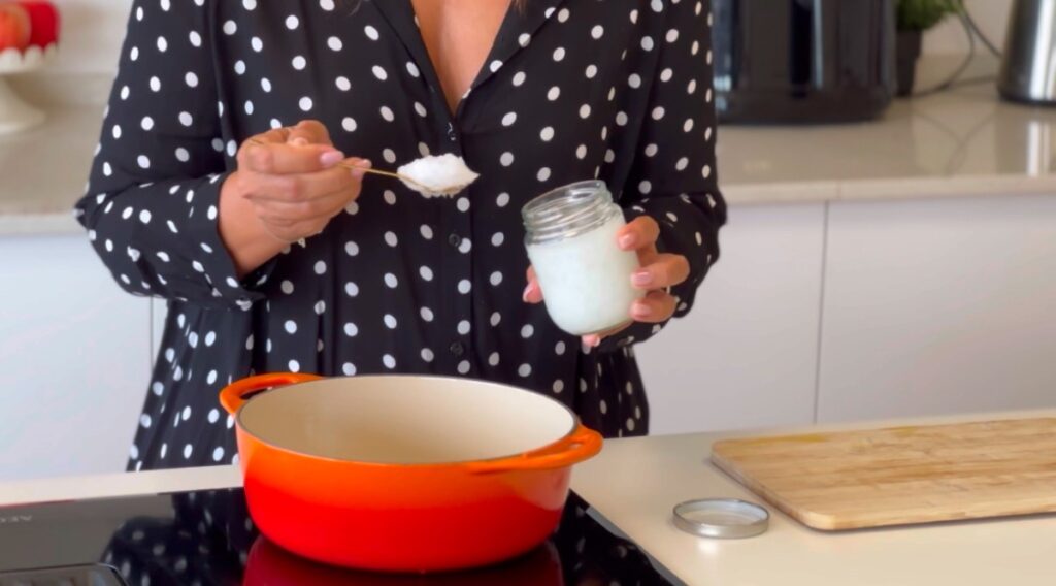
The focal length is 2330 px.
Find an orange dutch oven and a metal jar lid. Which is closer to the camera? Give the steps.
Orange dutch oven: at (403, 468), depth ≈ 154.5 cm
Metal jar lid: at (721, 517), depth ≈ 174.8 cm
Compare the depths: 154.5 < 174.8
Answer: orange dutch oven
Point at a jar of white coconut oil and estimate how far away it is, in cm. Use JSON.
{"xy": [581, 258], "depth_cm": 181.1}
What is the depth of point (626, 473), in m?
1.851
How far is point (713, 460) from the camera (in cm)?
189.3
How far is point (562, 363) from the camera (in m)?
2.167
